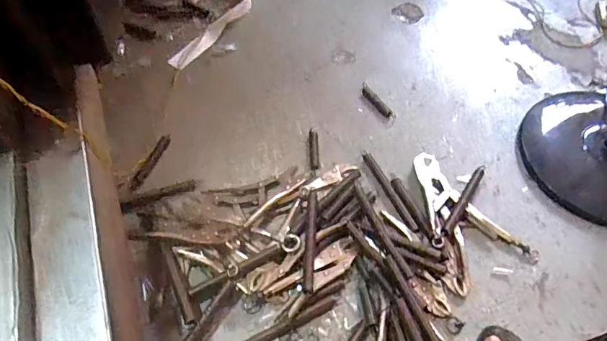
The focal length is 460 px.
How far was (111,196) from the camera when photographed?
2.521ft

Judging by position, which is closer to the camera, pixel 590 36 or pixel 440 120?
pixel 440 120

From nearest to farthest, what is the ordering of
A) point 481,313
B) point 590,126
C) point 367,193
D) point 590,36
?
point 481,313, point 367,193, point 590,126, point 590,36

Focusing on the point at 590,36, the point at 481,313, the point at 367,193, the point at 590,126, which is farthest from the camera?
the point at 590,36

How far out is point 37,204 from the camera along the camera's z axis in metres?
0.631

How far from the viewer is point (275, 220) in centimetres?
91.3

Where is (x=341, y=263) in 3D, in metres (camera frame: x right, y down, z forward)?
(0.069, 0.170, 0.845)

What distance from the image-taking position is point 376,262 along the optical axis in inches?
33.43

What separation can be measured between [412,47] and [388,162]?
1.248ft

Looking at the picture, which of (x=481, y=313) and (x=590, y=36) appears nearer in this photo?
(x=481, y=313)

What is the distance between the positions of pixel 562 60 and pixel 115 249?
1.137 m

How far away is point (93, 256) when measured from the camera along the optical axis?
1.906 feet

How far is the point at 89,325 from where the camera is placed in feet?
1.760

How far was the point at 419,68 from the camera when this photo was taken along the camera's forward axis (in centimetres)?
115.8

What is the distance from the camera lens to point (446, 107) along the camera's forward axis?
109.4 cm

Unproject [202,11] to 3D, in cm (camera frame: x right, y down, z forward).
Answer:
(-27.7, -43.9, 127.6)

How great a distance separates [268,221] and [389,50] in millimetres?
578

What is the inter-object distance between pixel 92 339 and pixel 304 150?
0.589m

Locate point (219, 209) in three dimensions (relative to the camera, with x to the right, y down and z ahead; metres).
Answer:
(-0.163, 0.076, 0.902)

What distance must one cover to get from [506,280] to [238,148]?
1.977 feet

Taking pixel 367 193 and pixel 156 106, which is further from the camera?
pixel 156 106

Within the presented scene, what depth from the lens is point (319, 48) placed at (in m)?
1.216

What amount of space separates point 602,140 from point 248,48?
33.45 inches
